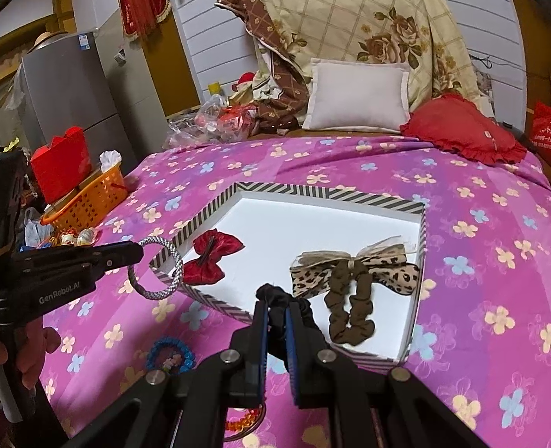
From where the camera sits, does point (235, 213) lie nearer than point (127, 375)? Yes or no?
No
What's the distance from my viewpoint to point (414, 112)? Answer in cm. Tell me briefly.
Close to 67.5cm.
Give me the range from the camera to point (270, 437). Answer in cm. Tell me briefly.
Its depth is about 13.8cm.
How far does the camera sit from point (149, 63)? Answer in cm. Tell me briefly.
114.3cm, roughly.
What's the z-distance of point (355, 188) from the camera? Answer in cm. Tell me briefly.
I'd say 40.9cm.
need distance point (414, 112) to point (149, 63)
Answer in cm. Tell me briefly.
Around 152.2cm, point to point.
